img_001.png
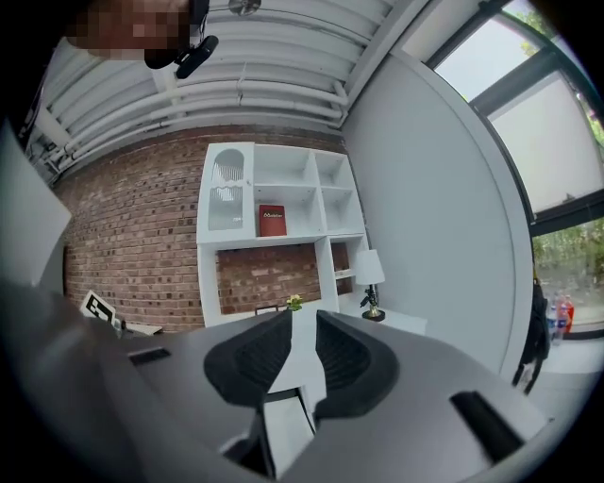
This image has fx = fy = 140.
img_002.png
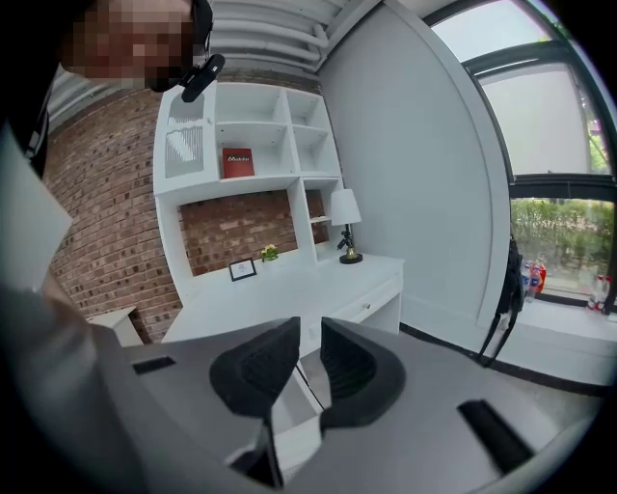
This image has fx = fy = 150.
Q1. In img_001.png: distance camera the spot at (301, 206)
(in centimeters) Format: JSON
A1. {"result_cm": 110}

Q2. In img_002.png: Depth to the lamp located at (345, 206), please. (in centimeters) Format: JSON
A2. {"result_cm": 71}

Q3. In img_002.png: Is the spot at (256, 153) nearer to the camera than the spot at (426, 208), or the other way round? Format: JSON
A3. {"result": "spot at (426, 208)"}

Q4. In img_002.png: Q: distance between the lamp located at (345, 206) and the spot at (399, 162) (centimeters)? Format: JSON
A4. {"result_cm": 54}

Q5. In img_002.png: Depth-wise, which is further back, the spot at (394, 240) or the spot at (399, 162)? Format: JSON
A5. {"result": "spot at (394, 240)"}

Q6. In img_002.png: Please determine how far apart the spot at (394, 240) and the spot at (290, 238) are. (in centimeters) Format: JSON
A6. {"result_cm": 77}

